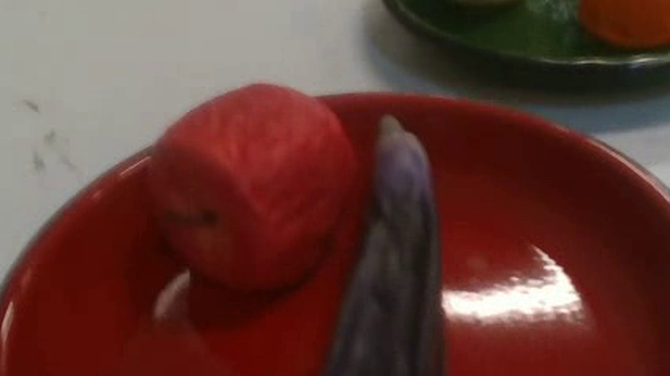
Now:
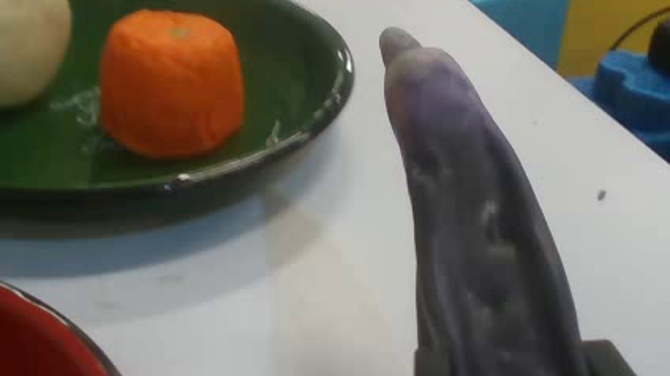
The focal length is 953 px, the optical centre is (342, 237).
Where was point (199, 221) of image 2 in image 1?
out of view
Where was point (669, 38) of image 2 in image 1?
out of view
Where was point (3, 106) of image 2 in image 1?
[493, 2]
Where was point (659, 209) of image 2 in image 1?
out of view
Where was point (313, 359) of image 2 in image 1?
out of view
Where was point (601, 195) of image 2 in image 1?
out of view
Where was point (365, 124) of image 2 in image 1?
out of view
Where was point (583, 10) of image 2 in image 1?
out of view
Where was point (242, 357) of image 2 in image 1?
out of view
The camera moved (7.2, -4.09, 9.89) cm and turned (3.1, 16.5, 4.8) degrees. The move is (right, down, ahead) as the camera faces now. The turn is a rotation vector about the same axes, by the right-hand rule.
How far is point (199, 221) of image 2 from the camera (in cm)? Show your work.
Match in image 1: out of view, so can't triangulate
Depth ≈ 38.3 cm
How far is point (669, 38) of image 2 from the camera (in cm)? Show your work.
Match in image 1: out of view, so can't triangulate
Depth ≈ 98.8 cm
